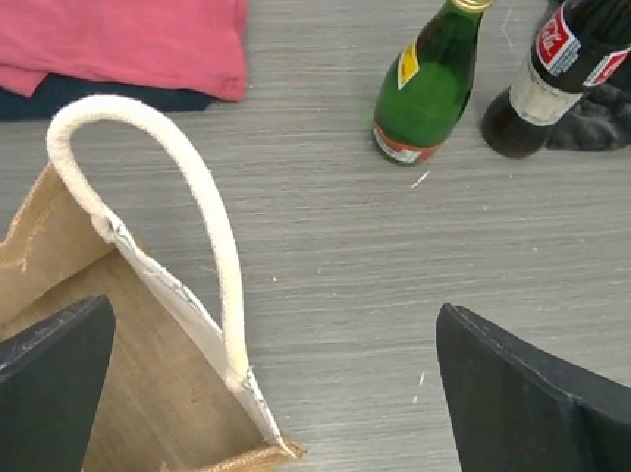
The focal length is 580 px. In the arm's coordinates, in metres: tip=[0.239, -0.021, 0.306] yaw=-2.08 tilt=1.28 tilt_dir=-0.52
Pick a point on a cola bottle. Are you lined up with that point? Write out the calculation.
Cola bottle: at (578, 44)
Spot straight below the gripper: (260, 392)
Error right in the picture ≈ 0.214 m
Error up in the picture ≈ 0.238 m
Picture right, in the arm's axes = (cos(yaw), sin(yaw)) = (cos(-2.08), sin(-2.08)) = (-0.487, -0.873)
Picture up, in the arm's axes = (-sin(yaw), cos(yaw)) = (0.873, -0.487)
Move = error right × picture right + error up × picture up = 0.214 × (-0.487, -0.873) + 0.238 × (0.873, -0.487) = (0.104, -0.303) m
New position = tip + move = (0.239, -0.021) + (0.104, -0.303) = (0.343, -0.324) m
Distance to move = √(0.104² + (-0.303)²) = 0.320 m
Lined up (within 0.02 m)? 0.320 ≥ 0.02, so no
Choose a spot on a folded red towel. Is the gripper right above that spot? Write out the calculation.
Folded red towel: at (99, 0)
Spot straight below the gripper: (260, 392)
Error right in the picture ≈ -0.146 m
Error up in the picture ≈ 0.348 m
Picture right, in the arm's axes = (cos(yaw), sin(yaw)) = (cos(-2.08), sin(-2.08)) = (-0.487, -0.873)
Picture up, in the arm's axes = (-sin(yaw), cos(yaw)) = (0.873, -0.487)
Move = error right × picture right + error up × picture up = -0.146 × (-0.487, -0.873) + 0.348 × (0.873, -0.487) = (0.375, -0.042) m
New position = tip + move = (0.239, -0.021) + (0.375, -0.042) = (0.614, -0.063) m
Distance to move = √(0.375² + (-0.042)²) = 0.377 m
Lined up (within 0.02 m)? 0.377 ≥ 0.02, so no
